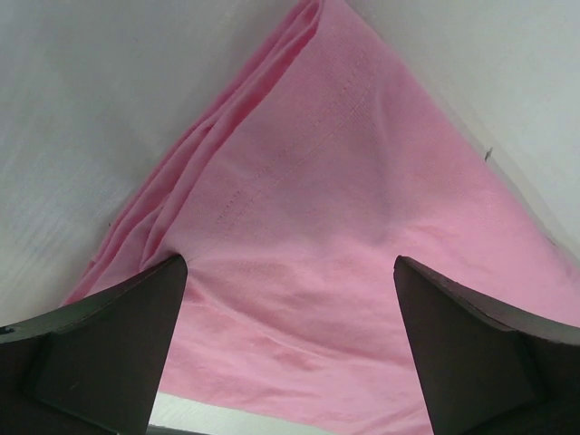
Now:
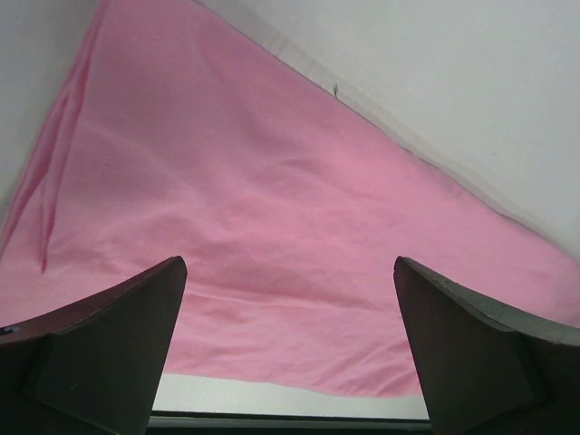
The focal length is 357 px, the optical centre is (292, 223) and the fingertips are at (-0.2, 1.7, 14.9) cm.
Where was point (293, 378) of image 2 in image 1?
[335, 425]
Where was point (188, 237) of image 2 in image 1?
[282, 283]
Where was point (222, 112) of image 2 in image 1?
[371, 169]
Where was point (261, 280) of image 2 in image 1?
[342, 336]
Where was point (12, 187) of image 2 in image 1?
[120, 207]
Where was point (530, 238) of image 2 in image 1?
out of view
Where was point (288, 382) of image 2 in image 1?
[329, 428]
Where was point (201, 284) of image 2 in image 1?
[283, 332]
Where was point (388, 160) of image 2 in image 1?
[518, 238]
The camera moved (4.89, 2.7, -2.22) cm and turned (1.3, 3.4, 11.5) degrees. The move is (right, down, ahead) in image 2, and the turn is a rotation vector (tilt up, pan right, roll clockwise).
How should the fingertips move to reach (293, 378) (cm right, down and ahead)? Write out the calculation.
In image 1: (335, 425)
Lens distortion: small
With the camera's turn undone = (335, 425) rotated by (-1.3, -3.4, -11.5) degrees = (354, 423)
Parallax in x = 354 − 293 = 61 px
Pixels from centre = 354 − 292 = 62 px
Depth = (focal length × move right − pixels from centre × move ahead) ÷ parallax = (357 × 4.89 − 62 × (-2.22)) ÷ 61 = (1745.73 − (-137.64)) ÷ 61 = 1883.37 ÷ 61 = 30.9 cm
Right of the camera = (x − centre x) × depth ÷ focal length = (293 − 292) × 30.9 ÷ 357 = 0.1 cm
Down from the camera = (y − centre y) × depth ÷ focal length = (378 − 223) × 30.9 ÷ 357 = 13.4 cm
From the fingertips = (right, down, depth) − fingertips = (0.1, 13.4, 30.9) − (-0.2, 1.7, 14.9) = (0.3, 11.7, 16.0) cm
Between the fingers? no
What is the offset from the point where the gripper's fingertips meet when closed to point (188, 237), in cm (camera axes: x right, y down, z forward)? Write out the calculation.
In image 1: (282, 283)
Lens distortion: small
With the camera's turn undone = (282, 283) rotated by (-1.3, -3.4, -11.5) degrees = (274, 294)
Parallax in x = 274 − 188 = 86 px
Pixels from centre = 274 − 292 = -18 px
Depth = (focal length × move right − pixels from centre × move ahead) ÷ parallax = (357 × 4.89 − (-18) × (-2.22)) ÷ 86 = (1745.73 − 39.96) ÷ 86 = 1705.77 ÷ 86 = 19.8 cm
Right of the camera = (x − centre x) × depth ÷ focal length = (188 − 292) × 19.8 ÷ 357 = -5.8 cm
Down from the camera = (y − centre y) × depth ÷ focal length = (237 − 223) × 19.8 ÷ 357 = 0.8 cm
From the fingertips = (right, down, depth) − fingertips = (-5.8, 0.8, 19.8) − (-0.2, 1.7, 14.9) = (-5.6, -0.9, 4.9) cm
Between the fingers? no
